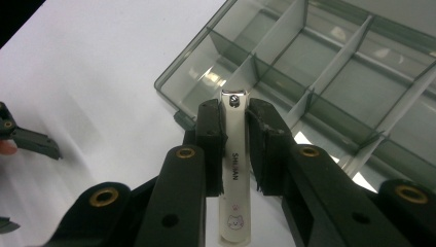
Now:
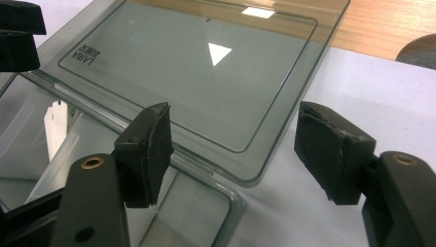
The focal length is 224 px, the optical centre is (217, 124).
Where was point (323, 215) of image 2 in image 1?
out of view
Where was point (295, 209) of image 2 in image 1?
out of view
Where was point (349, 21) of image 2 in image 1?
out of view
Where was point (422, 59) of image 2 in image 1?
out of view
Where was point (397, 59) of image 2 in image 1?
out of view
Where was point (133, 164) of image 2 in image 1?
on the gripper
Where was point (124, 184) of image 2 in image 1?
on the gripper
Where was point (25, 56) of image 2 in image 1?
moved
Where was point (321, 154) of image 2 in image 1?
on the gripper
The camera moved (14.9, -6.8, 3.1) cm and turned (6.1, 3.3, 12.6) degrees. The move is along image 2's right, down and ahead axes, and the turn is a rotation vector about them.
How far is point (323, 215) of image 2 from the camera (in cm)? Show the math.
In image 1: out of view, so can't triangulate
Depth: about 11.1 cm
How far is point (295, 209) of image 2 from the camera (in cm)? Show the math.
In image 1: out of view, so can't triangulate
Depth: about 11.5 cm
